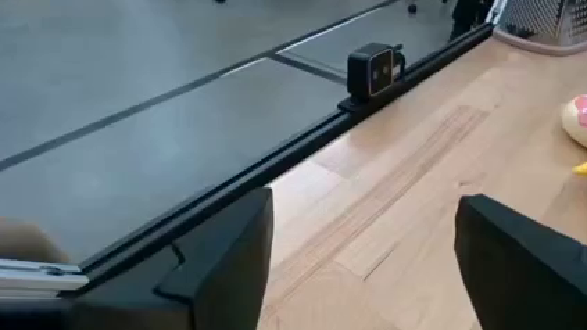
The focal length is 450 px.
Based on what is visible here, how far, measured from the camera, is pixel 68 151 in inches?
75.35

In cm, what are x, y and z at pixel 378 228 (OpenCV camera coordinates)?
(6.2, 4.5, 32.7)

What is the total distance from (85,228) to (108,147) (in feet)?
1.568

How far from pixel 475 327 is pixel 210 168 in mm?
1567

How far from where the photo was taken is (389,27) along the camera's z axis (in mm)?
2992

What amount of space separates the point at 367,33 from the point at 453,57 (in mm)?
2429

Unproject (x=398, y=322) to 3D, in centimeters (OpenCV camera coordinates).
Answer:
(6.2, 9.1, 26.6)

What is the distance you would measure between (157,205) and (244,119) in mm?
613

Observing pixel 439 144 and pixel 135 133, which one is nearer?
pixel 439 144

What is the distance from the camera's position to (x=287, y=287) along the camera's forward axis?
11.48 inches

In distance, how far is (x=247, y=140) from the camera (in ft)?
6.256

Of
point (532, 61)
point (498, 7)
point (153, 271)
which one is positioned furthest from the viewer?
point (498, 7)

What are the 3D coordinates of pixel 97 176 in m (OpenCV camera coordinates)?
(-0.732, 0.040, 1.758)

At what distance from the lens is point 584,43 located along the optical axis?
562mm

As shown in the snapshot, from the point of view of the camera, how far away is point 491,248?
3.32 inches

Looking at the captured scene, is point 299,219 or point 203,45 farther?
point 203,45

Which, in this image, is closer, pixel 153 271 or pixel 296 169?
pixel 153 271

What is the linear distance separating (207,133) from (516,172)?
169.6cm

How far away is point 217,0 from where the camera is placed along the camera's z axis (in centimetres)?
352.2

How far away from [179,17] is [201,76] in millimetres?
1057

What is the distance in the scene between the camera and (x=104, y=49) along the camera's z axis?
2785 mm

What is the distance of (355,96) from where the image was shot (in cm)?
47.1

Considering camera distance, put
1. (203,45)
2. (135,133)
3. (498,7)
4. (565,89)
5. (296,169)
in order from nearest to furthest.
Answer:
(296,169) → (565,89) → (498,7) → (135,133) → (203,45)
